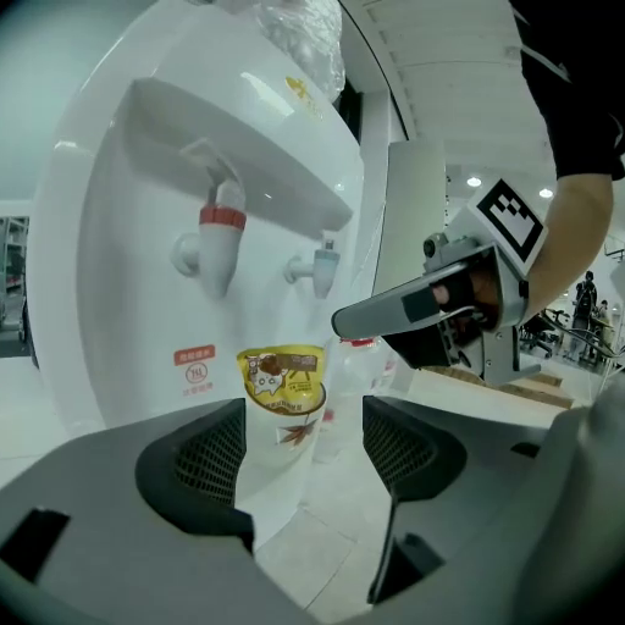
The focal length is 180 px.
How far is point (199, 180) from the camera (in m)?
0.11
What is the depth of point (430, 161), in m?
0.99
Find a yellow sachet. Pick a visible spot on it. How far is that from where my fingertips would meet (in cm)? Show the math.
Where the fingertips would meet: pixel (318, 394), depth ≈ 11.0 cm
Yellow sachet: pixel (282, 379), depth ≈ 16.8 cm
Forward = object depth − fingertip depth = 16.8 − 11.0 = 5.8 cm
Right of the fingertips ≈ -3.0 cm
Down from the fingertips ≈ 1.2 cm
Distance = √(forward² + right² + down²) = √(5.8² + (-3.0)² + 1.2²) = 6.6 cm
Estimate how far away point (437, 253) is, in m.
0.15
